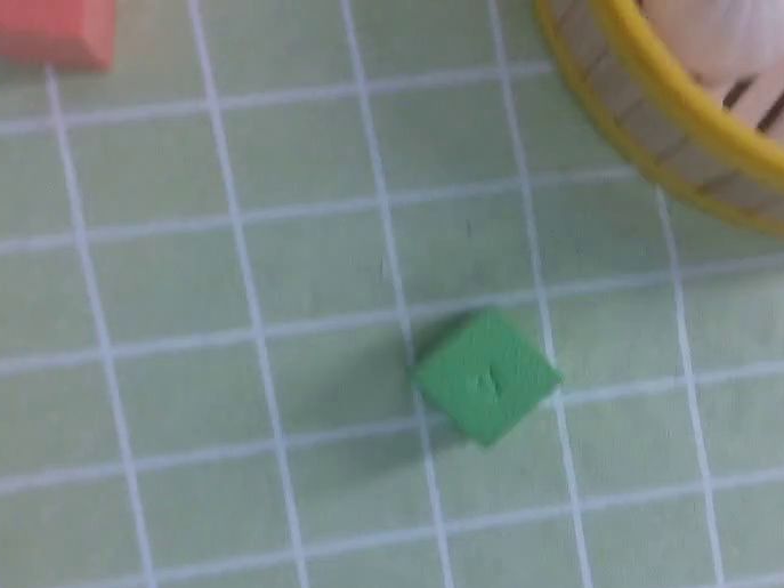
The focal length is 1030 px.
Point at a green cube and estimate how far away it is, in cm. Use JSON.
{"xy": [483, 375], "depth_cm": 31.3}
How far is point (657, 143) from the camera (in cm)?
32.0
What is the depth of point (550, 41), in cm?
34.0
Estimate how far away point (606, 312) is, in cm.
35.1
